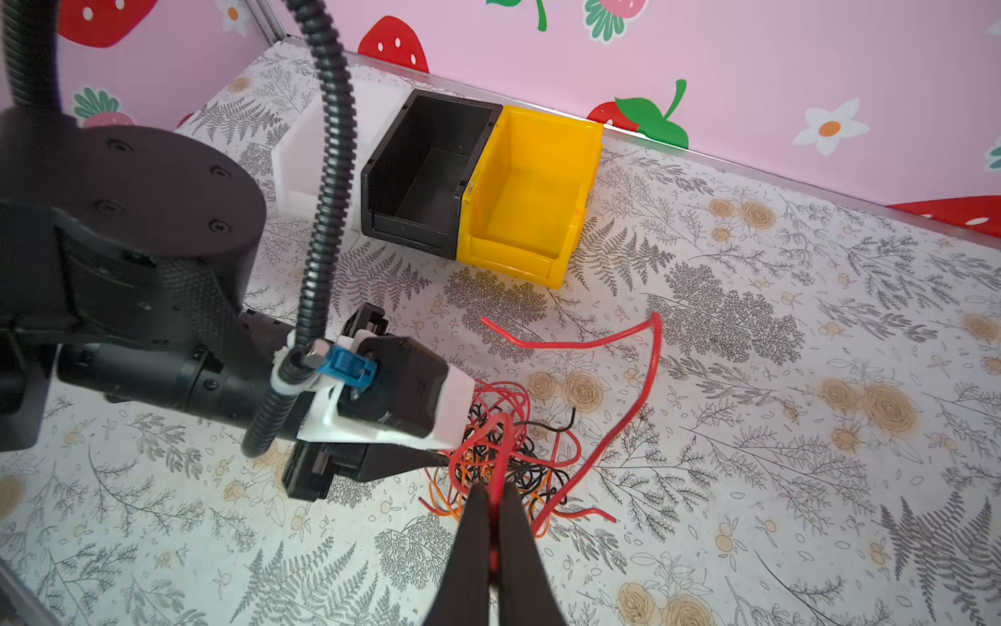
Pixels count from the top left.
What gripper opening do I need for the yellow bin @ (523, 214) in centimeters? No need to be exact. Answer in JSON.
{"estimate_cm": 12}
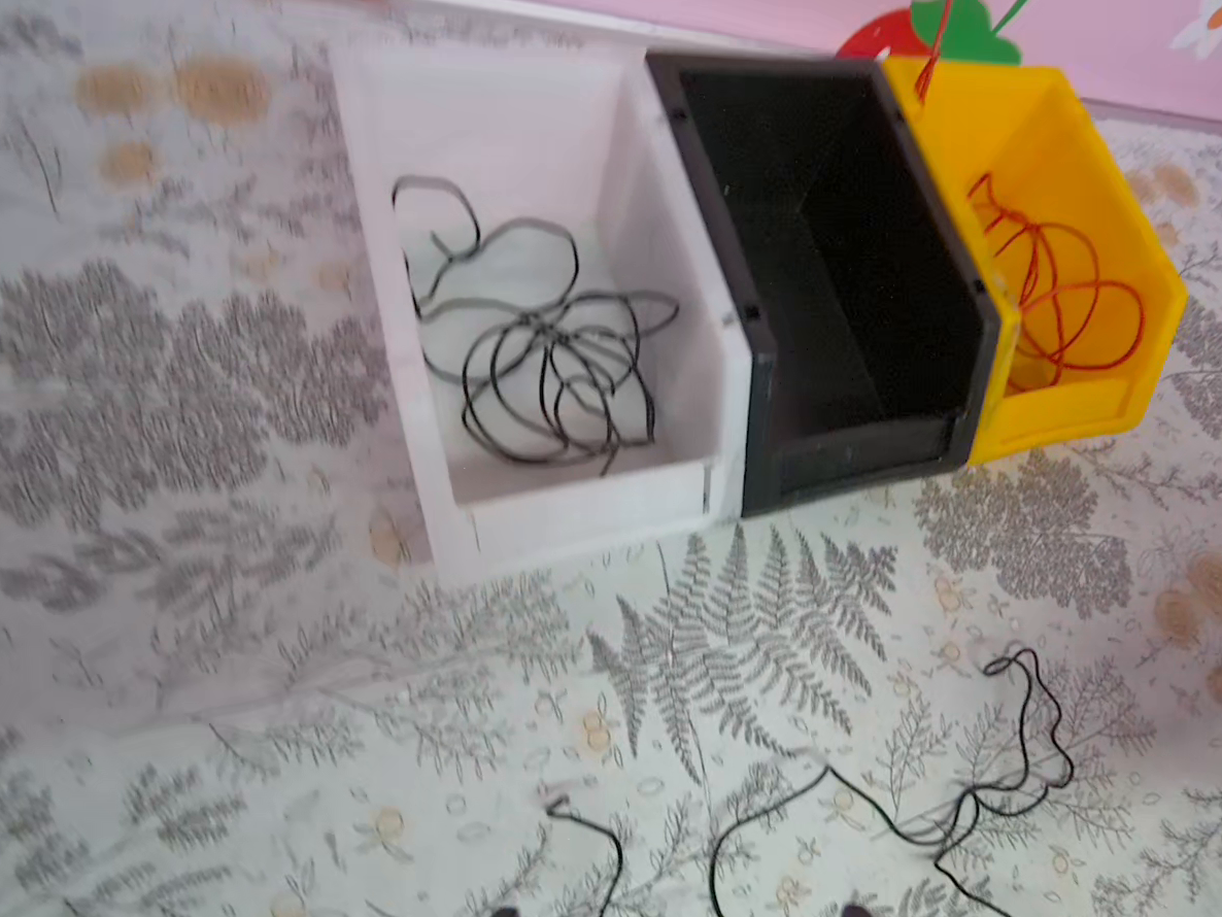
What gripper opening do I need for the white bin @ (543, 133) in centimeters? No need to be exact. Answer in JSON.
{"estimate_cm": 12}
